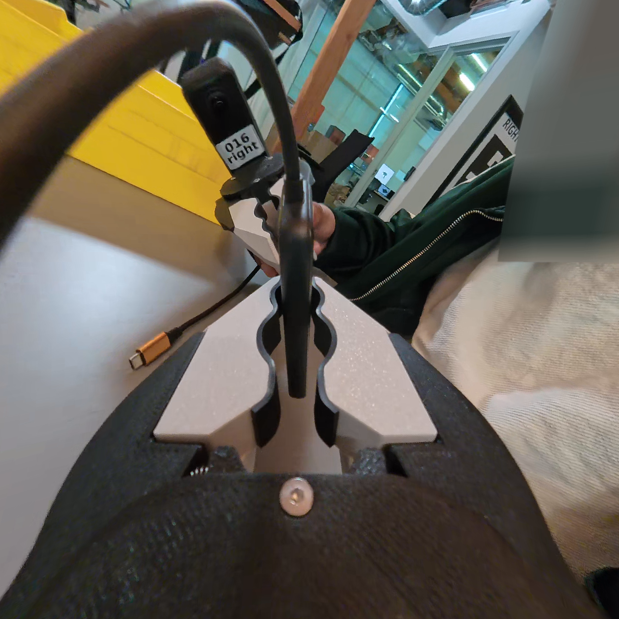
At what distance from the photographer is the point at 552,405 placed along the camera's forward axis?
0.210 m

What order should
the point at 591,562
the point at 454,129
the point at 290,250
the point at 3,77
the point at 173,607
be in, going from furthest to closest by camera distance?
the point at 454,129 > the point at 3,77 > the point at 591,562 > the point at 290,250 > the point at 173,607

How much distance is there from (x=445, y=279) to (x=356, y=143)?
74.77 inches

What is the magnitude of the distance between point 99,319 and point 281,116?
0.564 ft

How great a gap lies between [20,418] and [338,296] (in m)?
0.147

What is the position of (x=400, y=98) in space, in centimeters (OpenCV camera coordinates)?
(158.0, -370.6, 495.5)

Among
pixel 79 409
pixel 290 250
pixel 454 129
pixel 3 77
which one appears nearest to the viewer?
pixel 290 250

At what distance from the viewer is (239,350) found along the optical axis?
0.087m

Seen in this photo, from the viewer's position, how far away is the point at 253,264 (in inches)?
13.91

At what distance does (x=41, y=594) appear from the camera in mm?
42

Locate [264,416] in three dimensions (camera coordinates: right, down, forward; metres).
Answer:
(-0.011, 0.026, 0.070)

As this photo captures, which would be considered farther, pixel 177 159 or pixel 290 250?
pixel 177 159

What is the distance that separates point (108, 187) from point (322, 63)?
2.754 meters

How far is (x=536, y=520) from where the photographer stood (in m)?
0.053

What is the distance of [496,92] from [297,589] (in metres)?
3.528

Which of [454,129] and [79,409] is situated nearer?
[79,409]

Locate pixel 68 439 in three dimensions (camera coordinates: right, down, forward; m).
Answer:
(-0.108, 0.058, 0.126)

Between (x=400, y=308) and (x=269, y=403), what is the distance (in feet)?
1.069

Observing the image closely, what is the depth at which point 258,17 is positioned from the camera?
1.312 metres

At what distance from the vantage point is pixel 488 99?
2.519 meters

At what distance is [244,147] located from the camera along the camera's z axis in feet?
0.873

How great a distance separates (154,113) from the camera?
0.280 metres

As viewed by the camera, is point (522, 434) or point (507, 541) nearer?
point (507, 541)
